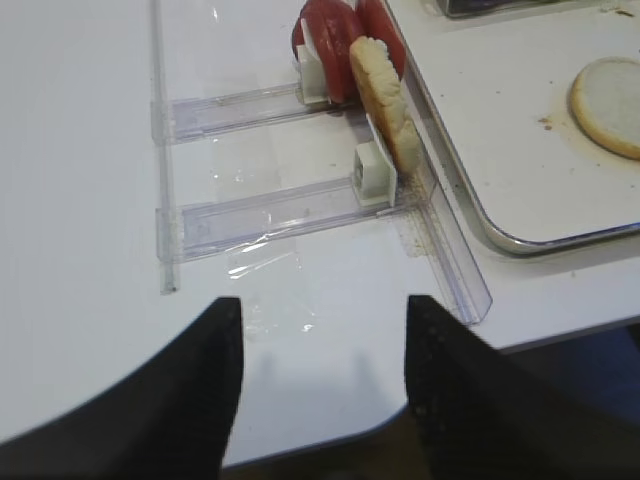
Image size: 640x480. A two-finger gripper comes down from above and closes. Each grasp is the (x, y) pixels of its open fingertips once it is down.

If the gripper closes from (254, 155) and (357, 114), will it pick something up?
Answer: No

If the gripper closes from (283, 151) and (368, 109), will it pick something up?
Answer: No

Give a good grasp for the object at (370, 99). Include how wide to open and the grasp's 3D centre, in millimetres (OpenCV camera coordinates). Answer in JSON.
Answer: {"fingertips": [[345, 120], [408, 99]], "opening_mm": 42, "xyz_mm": [34, -66, 300]}

